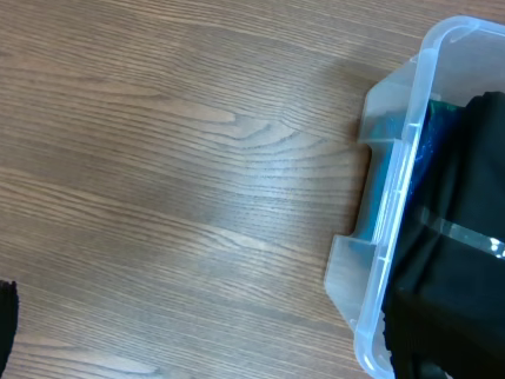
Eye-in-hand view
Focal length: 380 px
Along the approach direction, how far is the dark garment at pixel (x=497, y=186) past the fingertips? Roughly is fine. Approx. 21 cm
Give me the side offset to the dark garment at pixel (x=497, y=186), measured from the fingertips. Roughly is fine. 25 cm to the right
